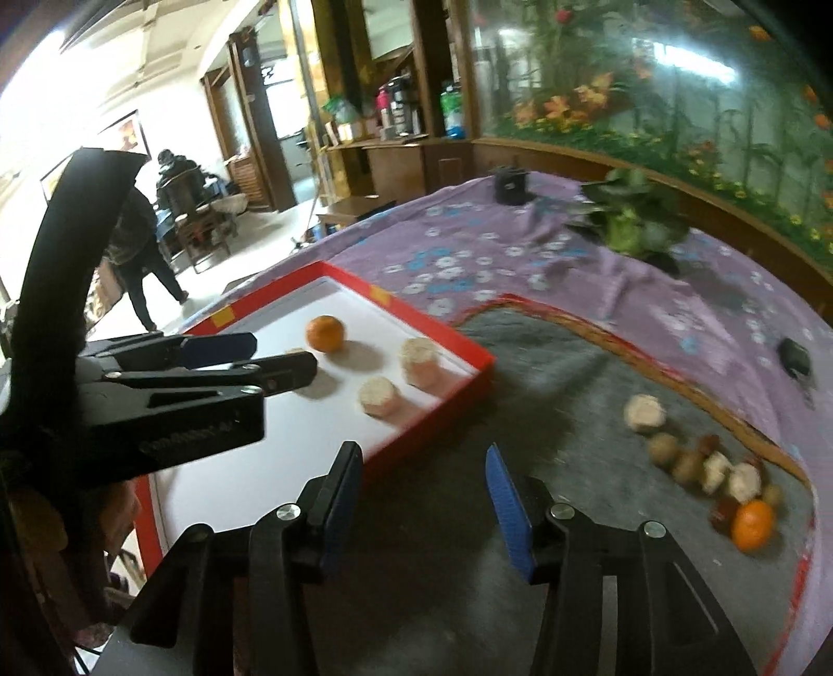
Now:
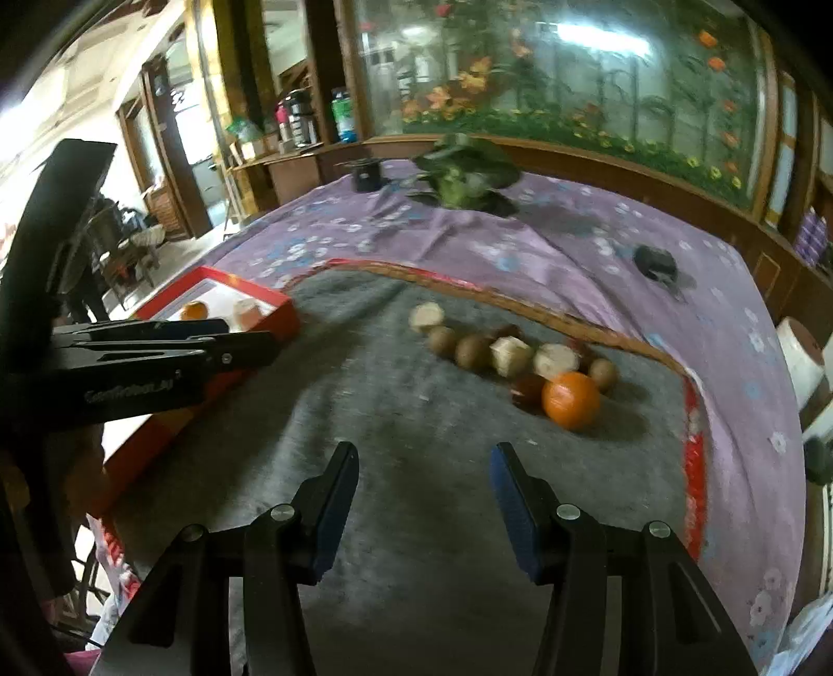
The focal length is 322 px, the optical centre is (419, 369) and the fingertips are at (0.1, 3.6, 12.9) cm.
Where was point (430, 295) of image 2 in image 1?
[635, 376]
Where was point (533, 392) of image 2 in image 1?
[729, 516]
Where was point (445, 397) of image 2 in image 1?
[658, 512]
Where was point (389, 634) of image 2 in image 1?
out of view
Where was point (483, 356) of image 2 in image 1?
[696, 473]
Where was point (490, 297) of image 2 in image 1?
[689, 391]
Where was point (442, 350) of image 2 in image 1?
[662, 460]
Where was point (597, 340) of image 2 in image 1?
[766, 455]
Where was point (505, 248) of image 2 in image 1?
[690, 325]
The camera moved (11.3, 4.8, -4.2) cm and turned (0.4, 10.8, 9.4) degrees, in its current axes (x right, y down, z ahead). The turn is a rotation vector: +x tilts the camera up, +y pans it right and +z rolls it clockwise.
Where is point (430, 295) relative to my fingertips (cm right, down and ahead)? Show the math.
In image 1: (635, 376)
Lens distortion: too large to triangulate
Depth ~ 27.5 cm
Right of the camera ~ 1.0 cm
Down from the camera ~ -6.5 cm
Offset = (right, down, depth) - fingertips = (1.0, -6.5, 27.5) - (0.1, 3.6, 12.9) = (0.9, -10.1, 14.6) cm
Between the fingers? no
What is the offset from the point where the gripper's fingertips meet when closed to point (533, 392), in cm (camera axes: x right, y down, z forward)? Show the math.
In image 1: (729, 516)
Lens distortion: too large to triangulate
Depth ~ 18.9 cm
Right of the camera ~ 7.0 cm
Down from the camera ~ 1.4 cm
Offset = (right, down, depth) - fingertips = (7.0, 1.4, 18.9) - (0.1, 3.6, 12.9) = (6.9, -2.2, 6.0) cm
Between the fingers? no
